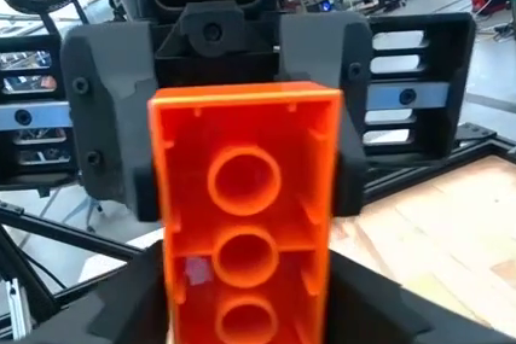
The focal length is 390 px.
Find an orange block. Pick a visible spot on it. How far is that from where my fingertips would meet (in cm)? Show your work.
Where the fingertips would meet: at (240, 252), depth ~ 10.9 cm
Orange block: at (245, 136), depth ~ 7.6 cm
Ahead = object depth - fingertip depth = 7.6 - 10.9 = -3.3 cm
Right of the fingertips ~ -0.2 cm
Down from the fingertips ~ -2.8 cm
Distance = sqrt(ahead**2 + right**2 + down**2) = sqrt((-3.3)**2 + (-0.2)**2 + (-2.8)**2) = 4.3 cm
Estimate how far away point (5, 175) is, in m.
0.16
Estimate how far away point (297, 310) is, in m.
0.09
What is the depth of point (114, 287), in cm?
7.3
